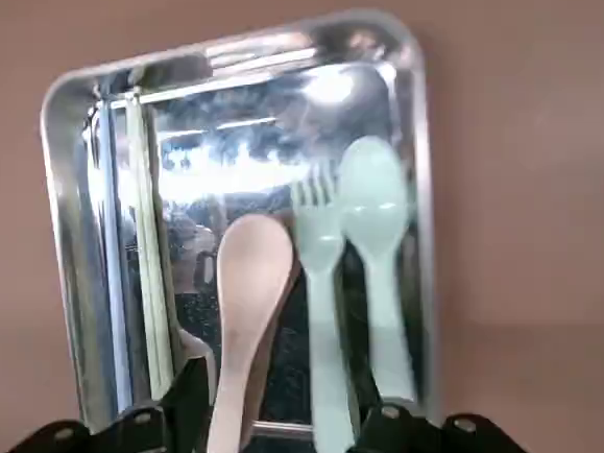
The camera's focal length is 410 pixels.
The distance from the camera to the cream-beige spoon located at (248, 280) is 192 mm.
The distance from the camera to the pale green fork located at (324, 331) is 207 mm.
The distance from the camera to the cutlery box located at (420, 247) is 190 mm.
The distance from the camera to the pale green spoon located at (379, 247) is 195 mm.
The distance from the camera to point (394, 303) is 196 mm.
